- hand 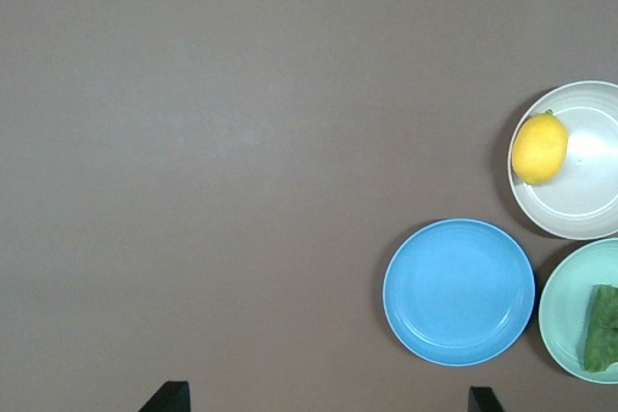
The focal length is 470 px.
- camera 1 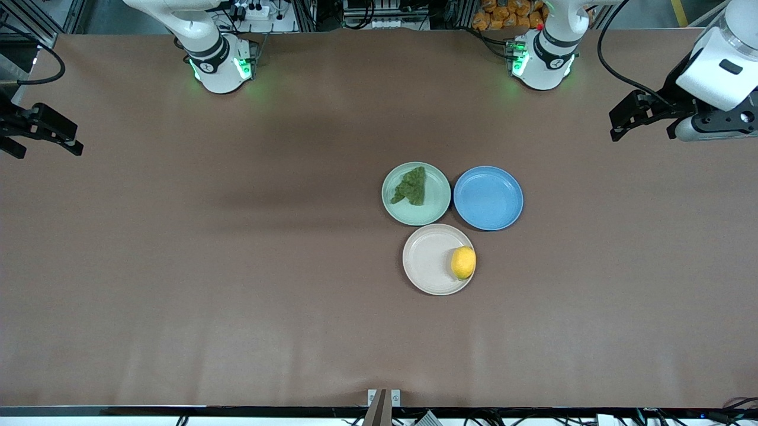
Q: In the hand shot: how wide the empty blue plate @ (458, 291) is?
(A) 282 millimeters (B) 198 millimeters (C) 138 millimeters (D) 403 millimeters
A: B
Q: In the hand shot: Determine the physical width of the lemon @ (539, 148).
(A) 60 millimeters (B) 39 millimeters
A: A
